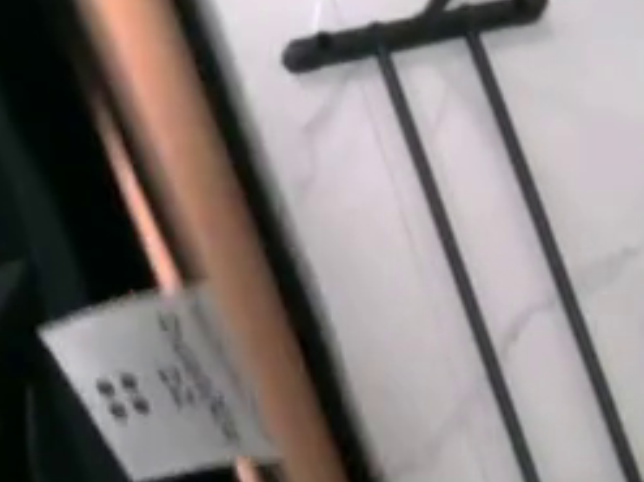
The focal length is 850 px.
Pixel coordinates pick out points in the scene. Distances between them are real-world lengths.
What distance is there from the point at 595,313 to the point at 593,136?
0.849 feet

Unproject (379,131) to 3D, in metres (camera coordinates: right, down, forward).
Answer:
(0.077, -0.148, 1.174)

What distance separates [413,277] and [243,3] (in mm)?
440

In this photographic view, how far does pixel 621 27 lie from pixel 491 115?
0.850 ft

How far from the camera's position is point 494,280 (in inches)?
45.45

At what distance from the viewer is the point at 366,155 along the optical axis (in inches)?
45.78

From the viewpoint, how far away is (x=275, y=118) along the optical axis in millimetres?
1147

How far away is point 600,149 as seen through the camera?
1.234m

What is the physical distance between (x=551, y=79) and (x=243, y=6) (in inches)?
17.81

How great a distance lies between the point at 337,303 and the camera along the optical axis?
1107mm

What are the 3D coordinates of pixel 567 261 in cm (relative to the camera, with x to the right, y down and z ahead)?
(33.8, 3.0, 118.0)

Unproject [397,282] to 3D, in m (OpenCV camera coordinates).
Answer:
(0.099, 0.057, 1.126)

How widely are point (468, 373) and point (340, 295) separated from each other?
19.9 centimetres

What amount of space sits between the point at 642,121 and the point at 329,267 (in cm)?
52.1

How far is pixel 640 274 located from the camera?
119.7 centimetres

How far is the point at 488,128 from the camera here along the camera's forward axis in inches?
47.61

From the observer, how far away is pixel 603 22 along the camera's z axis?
4.214 ft

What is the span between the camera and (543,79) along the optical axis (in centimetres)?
124.5
